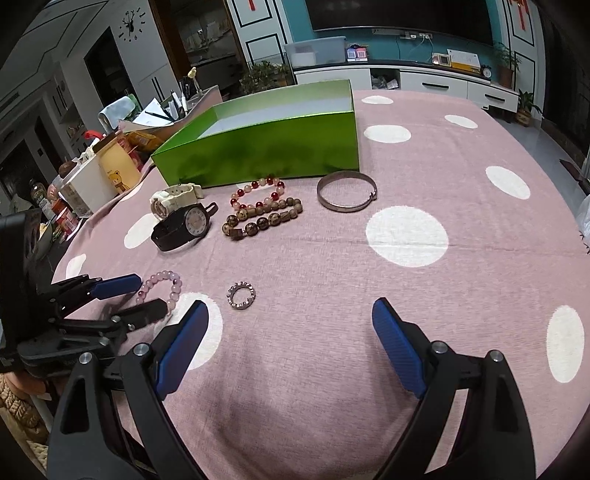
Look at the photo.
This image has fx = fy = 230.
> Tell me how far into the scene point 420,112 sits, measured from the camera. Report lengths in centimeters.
Close to 34.0 centimeters.
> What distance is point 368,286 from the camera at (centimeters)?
Point 368,286 sits about 15.0 centimeters away.
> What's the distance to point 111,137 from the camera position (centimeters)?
Depth: 32.5 centimeters.
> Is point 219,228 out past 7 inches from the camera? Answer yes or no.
Yes
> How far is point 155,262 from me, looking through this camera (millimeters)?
219 millimeters from the camera.
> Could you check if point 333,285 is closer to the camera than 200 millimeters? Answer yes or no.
Yes
